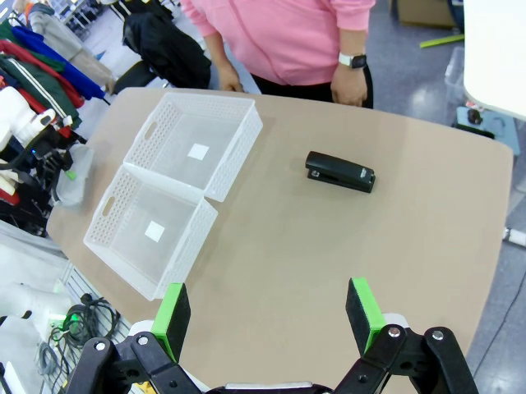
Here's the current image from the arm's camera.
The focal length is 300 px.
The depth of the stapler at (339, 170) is 0.468 m.
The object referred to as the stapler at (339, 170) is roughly 0.118 m long.
